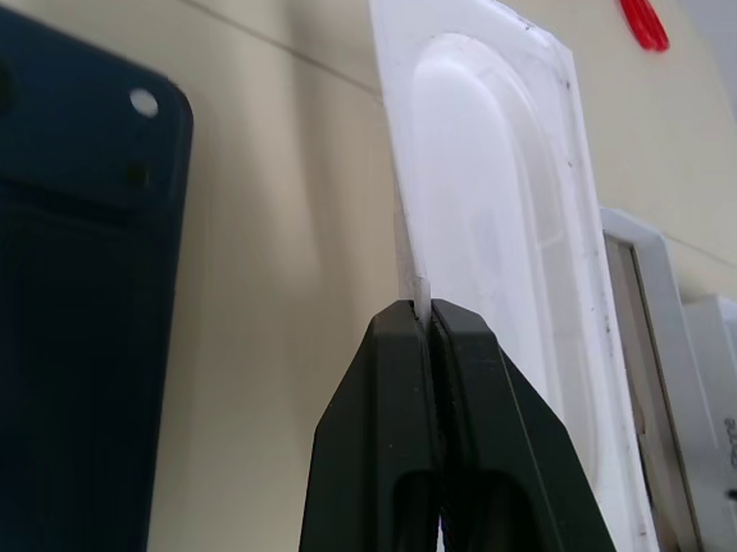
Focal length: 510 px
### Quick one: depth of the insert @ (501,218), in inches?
5.9 inches

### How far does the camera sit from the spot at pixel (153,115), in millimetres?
135 millimetres

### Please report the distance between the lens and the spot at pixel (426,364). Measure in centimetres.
7.2 centimetres

